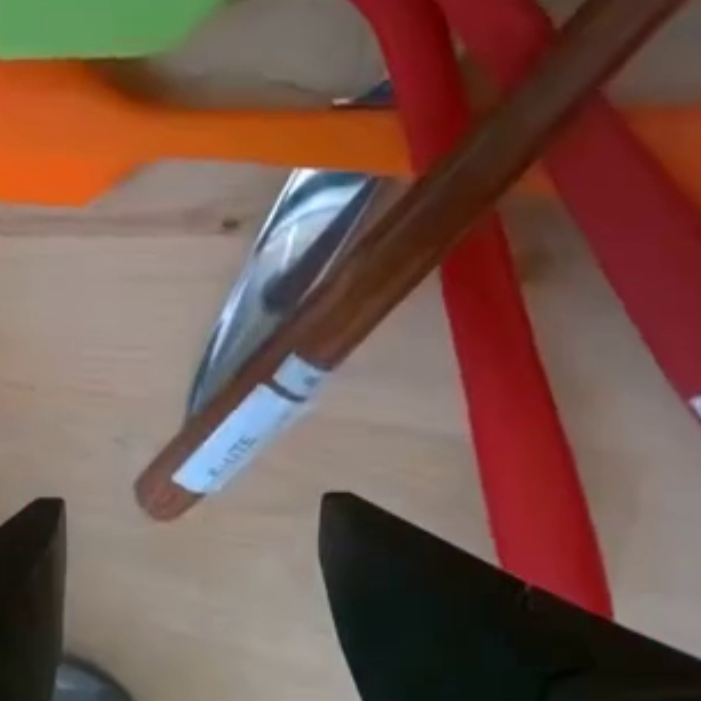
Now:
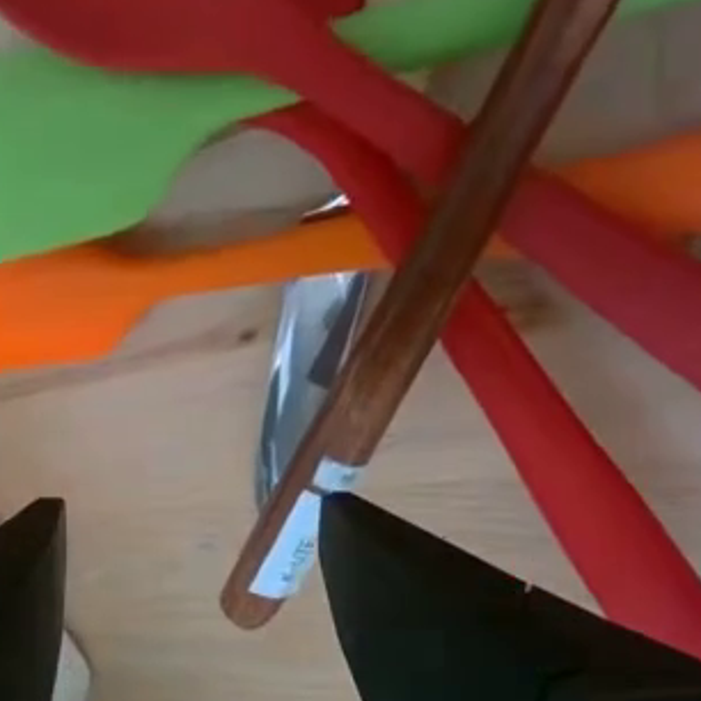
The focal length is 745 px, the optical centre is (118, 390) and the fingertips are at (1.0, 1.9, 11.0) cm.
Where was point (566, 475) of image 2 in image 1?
[516, 443]
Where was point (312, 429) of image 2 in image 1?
[275, 334]
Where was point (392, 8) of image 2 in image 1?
out of view
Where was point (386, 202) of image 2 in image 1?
[431, 103]
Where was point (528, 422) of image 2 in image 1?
[496, 379]
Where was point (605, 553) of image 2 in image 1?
[528, 530]
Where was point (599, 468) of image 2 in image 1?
[550, 442]
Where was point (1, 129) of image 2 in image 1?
out of view
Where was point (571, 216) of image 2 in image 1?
[622, 159]
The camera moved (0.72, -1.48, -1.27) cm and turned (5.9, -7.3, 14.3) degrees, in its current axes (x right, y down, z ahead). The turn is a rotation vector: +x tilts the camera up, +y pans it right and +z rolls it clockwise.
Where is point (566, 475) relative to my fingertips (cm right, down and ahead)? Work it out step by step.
In image 1: (516, 443)
Lens distortion: small
Corrected for the turn = (516, 443) rotated by (-5.9, 7.3, -14.3) degrees = (661, 406)
Shift in x = 661 - 566 = 95 px
Pixels from centre = 661 - 118 = 543 px
Depth = (focal length × move right - pixels from centre × move ahead) / shift = (745 × 0.72 - 543 × (-1.27)) / 95 = (536.4 - (-689.61)) / 95 = 1226.01 / 95 = 12.9 cm
Right of the camera = (x - centre x) × depth / focal length = (566 - 118) × 12.9 / 745 = 7.8 cm
Down from the camera = (y - centre y) × depth / focal length = (475 - 390) × 12.9 / 745 = 1.5 cm
Offset = (right, down, depth) - fingertips = (7.8, 1.5, 12.9) - (1.0, 1.9, 11.0) = (6.8, -0.4, 1.9) cm
Is that point where the fingertips would close? no
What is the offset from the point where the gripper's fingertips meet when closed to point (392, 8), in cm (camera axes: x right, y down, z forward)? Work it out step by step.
In image 1: out of view, so can't triangulate
Depth by eye ≈ 11.3 cm
Right of the camera = (x - centre x) × depth / focal length = (392 - 118) × 11.3 / 745 = 4.2 cm
Down from the camera = (y - centre y) × depth / focal length = (8 - 390) × 11.3 / 745 = -5.8 cm
Offset = (right, down, depth) - fingertips = (4.2, -5.8, 11.3) - (1.0, 1.9, 11.0) = (3.2, -7.7, 0.3) cm
Is that point where the fingertips would close? no
